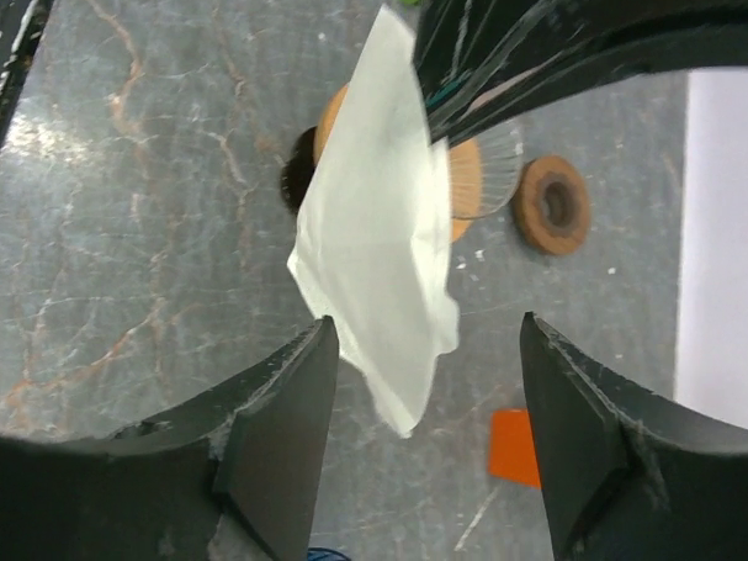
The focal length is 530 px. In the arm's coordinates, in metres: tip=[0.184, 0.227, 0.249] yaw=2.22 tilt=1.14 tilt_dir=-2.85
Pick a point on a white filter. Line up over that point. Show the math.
White filter: at (369, 262)
Going straight down, the gripper lands at: (362, 328)
Gap right in the image ≈ -0.001 m
Gap up in the image ≈ 0.022 m
Image right, in the arm's axes = (cos(yaw), sin(yaw)) = (cos(2.22), sin(2.22)) = (-0.605, 0.797)
Image up, in the arm's axes = (-sin(yaw), cos(yaw)) = (-0.797, -0.605)
Move = gap right × image right + gap up × image up = -0.001 × (-0.605, 0.797) + 0.022 × (-0.797, -0.605) = (-0.017, -0.014) m
Target = tip + move = (0.184, 0.227) + (-0.017, -0.014) = (0.167, 0.213) m
Distance to move = √((-0.017)² + (-0.014)²) = 0.022 m
Already lined up (within 0.02 m)? 0.022 ≥ 0.02, so no
